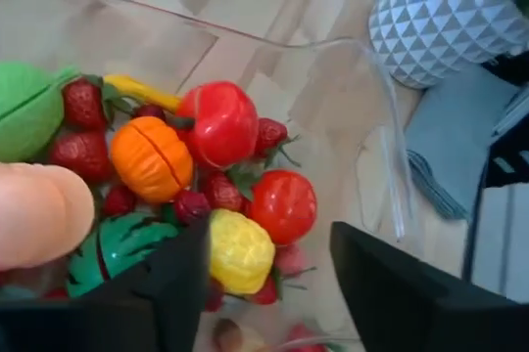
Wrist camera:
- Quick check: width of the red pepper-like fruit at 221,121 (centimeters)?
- 4.8 cm
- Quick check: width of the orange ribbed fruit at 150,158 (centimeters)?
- 4.0 cm
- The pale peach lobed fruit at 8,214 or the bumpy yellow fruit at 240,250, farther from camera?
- The bumpy yellow fruit
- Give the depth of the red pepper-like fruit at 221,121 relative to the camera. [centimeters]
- 19.3 cm
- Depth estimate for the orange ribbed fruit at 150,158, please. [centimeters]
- 17.1 cm
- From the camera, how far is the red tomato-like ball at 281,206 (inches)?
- 8.4 in
